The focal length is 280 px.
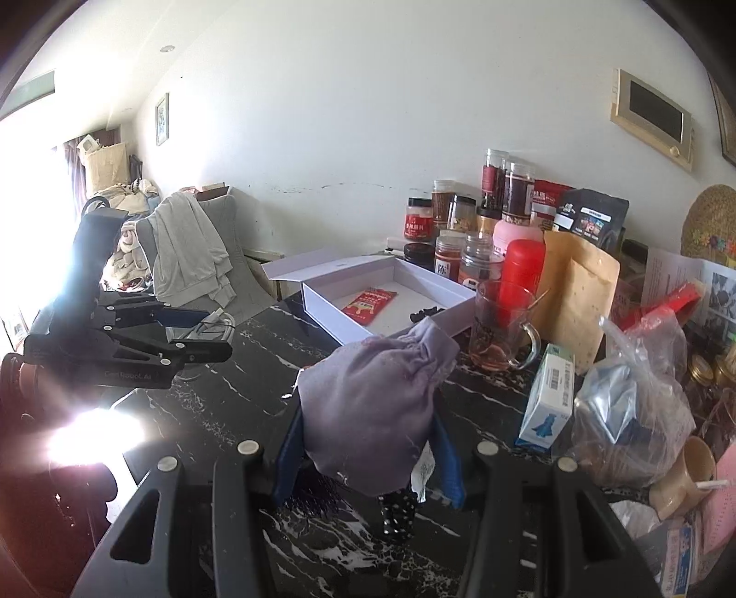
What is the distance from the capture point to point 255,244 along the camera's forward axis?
1.18 m

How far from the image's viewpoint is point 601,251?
0.28 meters

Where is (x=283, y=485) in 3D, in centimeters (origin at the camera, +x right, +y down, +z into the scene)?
(-2.4, 4.9, 7.0)

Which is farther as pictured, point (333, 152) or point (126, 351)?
point (333, 152)

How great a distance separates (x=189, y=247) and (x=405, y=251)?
2.639 ft

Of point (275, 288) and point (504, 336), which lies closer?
point (504, 336)

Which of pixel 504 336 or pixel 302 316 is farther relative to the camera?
pixel 302 316

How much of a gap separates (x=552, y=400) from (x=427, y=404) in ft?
0.71

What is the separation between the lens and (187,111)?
3.548 ft

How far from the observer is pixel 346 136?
0.72 meters

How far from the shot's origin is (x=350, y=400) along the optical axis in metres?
0.10

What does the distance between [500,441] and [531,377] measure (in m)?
0.14

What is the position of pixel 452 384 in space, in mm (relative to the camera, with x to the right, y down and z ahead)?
(116, 90, 362)

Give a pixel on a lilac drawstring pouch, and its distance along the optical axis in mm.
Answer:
(373, 405), 99 mm

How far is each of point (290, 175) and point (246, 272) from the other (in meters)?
0.43

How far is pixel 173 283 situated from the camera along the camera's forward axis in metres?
0.84

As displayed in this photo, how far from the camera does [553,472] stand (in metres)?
0.06

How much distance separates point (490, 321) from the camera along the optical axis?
34.4 cm
